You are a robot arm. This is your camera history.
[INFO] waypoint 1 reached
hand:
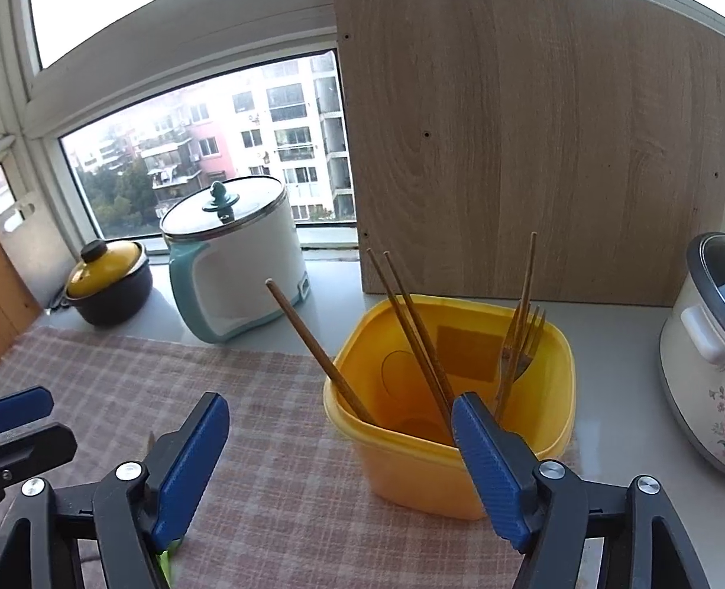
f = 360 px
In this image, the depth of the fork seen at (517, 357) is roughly 22.9 cm.
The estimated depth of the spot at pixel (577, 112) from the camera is 31.8 cm.
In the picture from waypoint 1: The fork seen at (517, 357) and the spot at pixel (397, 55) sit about 32.4 cm from each other.
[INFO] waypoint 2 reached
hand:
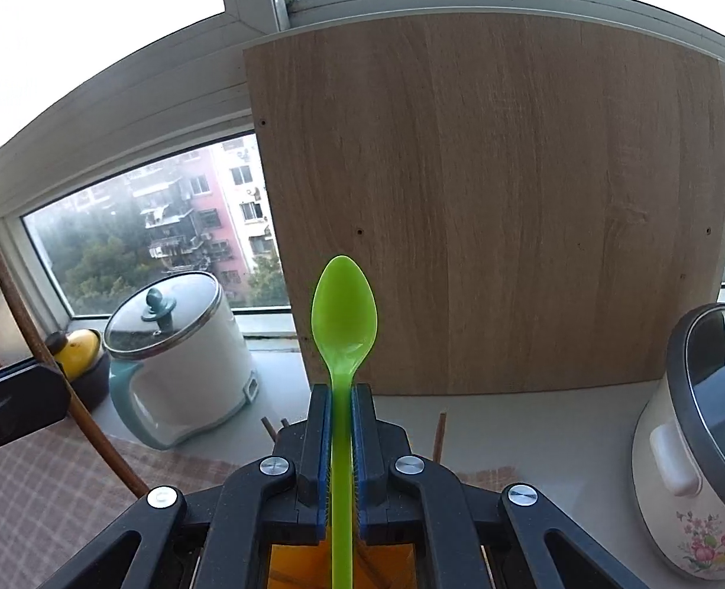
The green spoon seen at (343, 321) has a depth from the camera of 13.1 cm.
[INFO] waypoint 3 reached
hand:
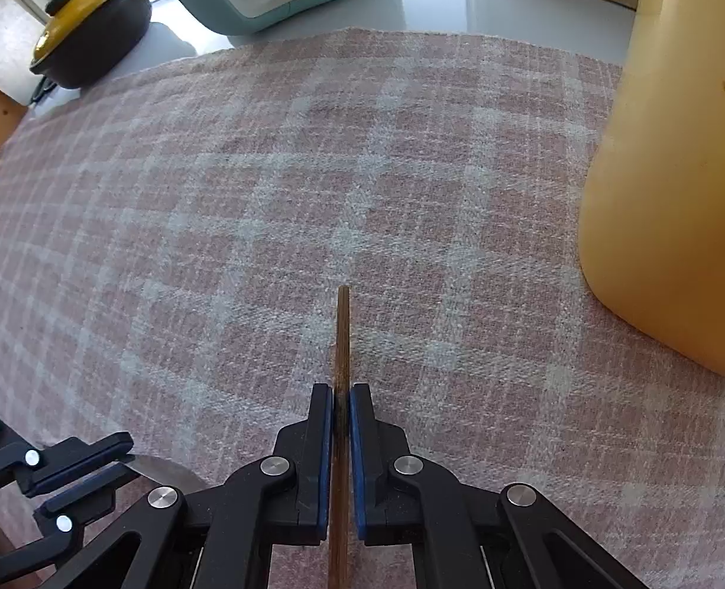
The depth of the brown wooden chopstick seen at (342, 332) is 13.2 cm.
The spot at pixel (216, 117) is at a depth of 19.2 cm.
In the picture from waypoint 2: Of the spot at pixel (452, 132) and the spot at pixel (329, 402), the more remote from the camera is the spot at pixel (452, 132).
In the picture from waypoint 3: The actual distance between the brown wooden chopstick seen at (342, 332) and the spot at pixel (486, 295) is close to 5.6 cm.
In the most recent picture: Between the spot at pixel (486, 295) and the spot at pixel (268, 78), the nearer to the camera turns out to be the spot at pixel (486, 295).
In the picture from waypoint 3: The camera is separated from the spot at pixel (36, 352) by 17.9 cm.
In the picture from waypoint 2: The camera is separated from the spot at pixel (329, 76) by 28.8 cm.
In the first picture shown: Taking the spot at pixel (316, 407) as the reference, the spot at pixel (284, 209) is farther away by 6.6 cm.
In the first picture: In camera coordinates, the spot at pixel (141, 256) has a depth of 49.8 cm.
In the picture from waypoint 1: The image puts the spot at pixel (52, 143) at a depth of 51.6 cm.
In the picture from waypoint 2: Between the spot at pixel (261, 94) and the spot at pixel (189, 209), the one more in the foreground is the spot at pixel (261, 94).
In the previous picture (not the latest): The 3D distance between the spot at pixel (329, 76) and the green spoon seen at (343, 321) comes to 26.2 cm.
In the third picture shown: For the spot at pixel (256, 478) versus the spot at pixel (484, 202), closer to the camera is the spot at pixel (256, 478).
